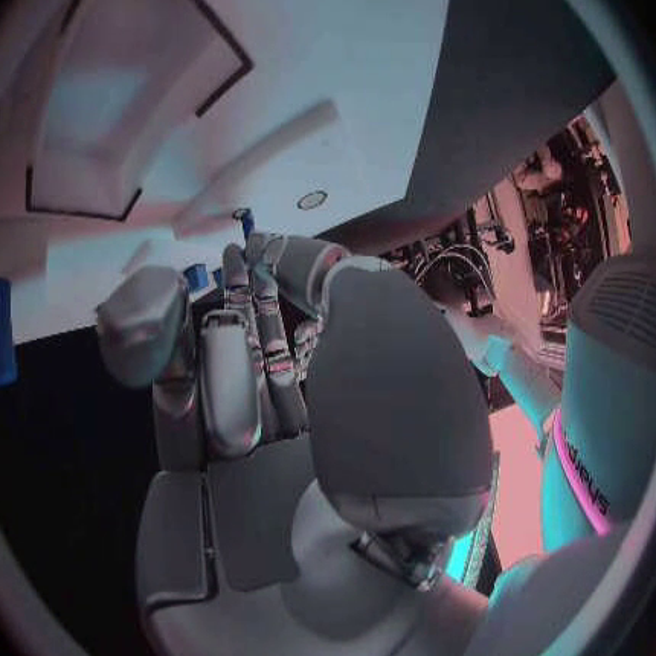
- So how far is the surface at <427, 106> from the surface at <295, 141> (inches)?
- 2.9 inches
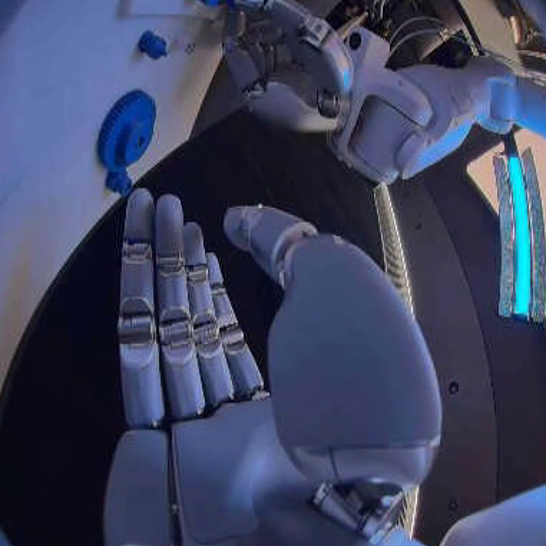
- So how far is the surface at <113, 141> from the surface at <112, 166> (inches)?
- 1.0 inches
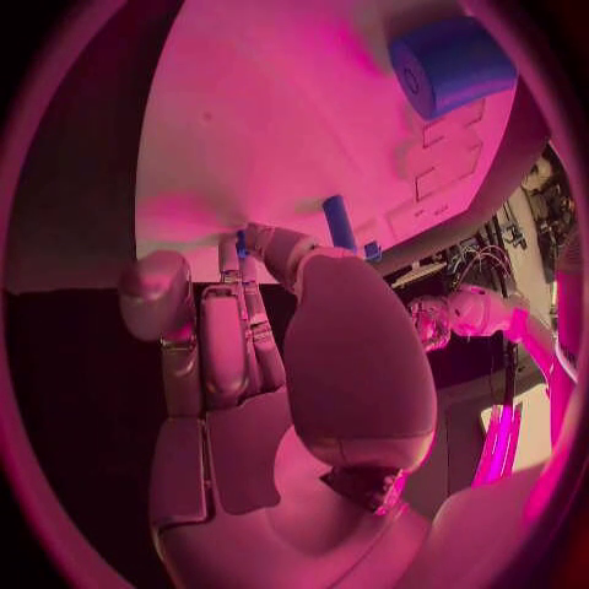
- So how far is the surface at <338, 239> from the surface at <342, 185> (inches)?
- 1.6 inches
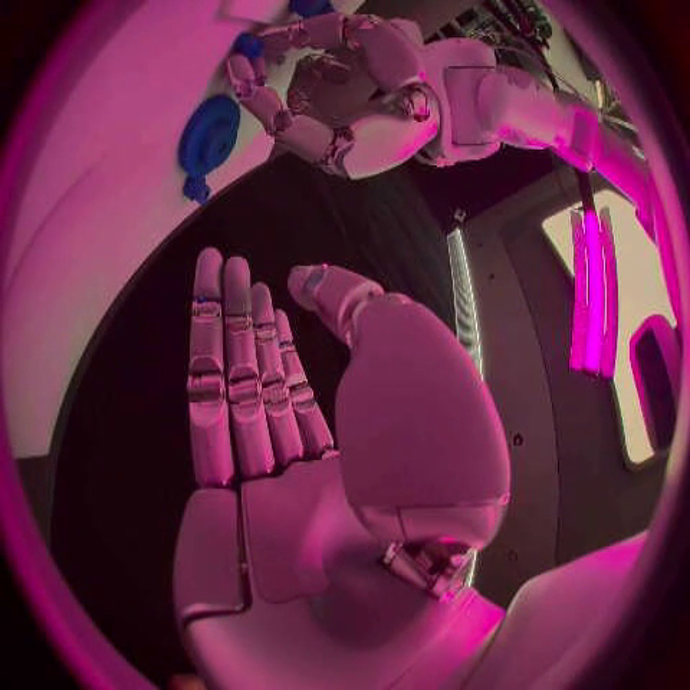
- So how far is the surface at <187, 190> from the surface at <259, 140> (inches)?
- 4.6 inches
